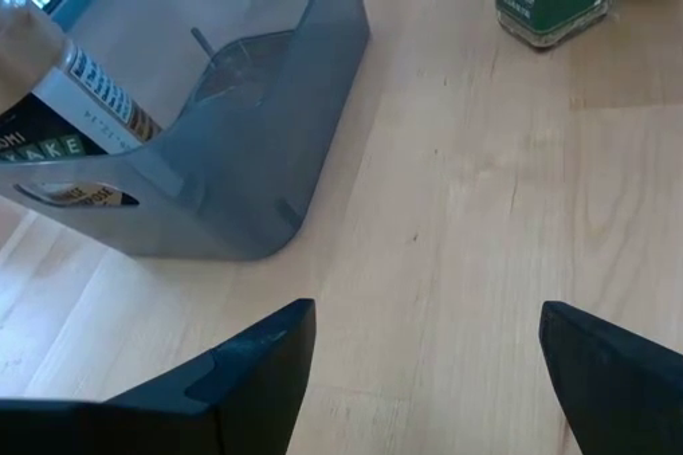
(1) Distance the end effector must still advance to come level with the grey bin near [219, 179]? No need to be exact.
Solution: 0.06m forward.
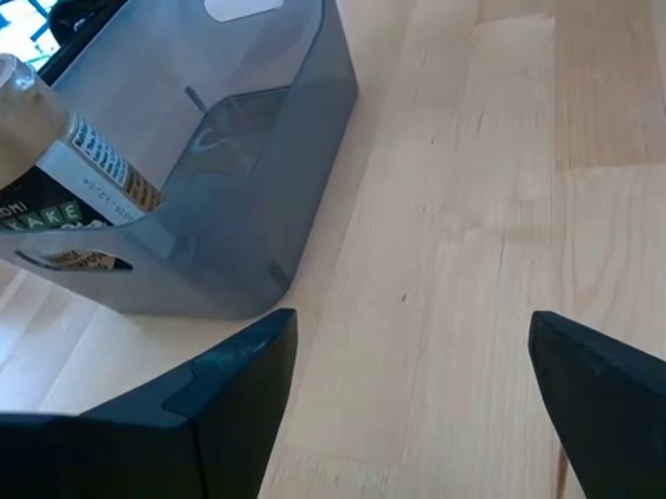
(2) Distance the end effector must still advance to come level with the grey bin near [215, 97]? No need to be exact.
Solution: 0.25m forward.
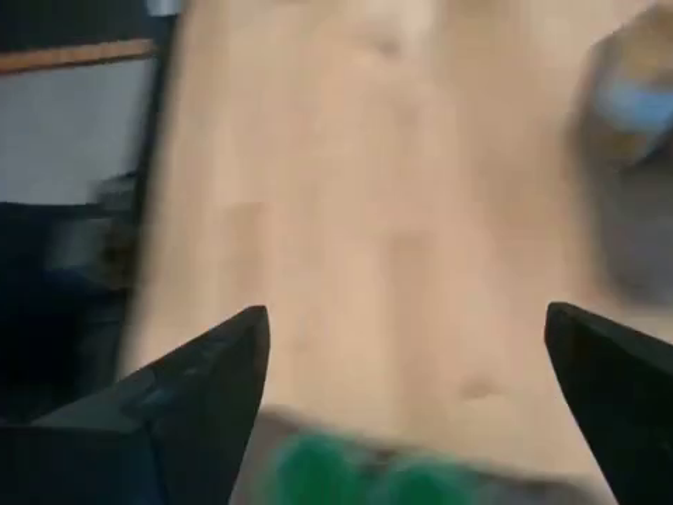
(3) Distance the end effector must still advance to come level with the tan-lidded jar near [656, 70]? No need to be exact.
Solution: 0.23m forward.
